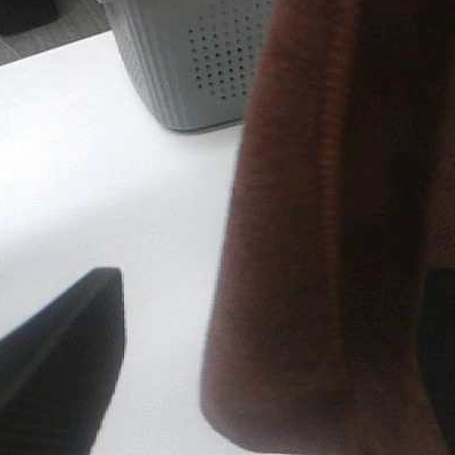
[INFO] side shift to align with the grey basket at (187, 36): Left by 5.0 cm.
